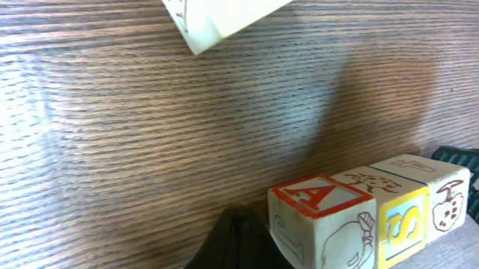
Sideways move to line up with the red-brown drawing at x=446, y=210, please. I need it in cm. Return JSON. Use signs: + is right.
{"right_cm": 9.3}
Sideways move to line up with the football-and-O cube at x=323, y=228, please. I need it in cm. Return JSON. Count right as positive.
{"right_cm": 2.8}
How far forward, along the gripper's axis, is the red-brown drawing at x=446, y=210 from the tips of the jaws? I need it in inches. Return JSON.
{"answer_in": 0.4}
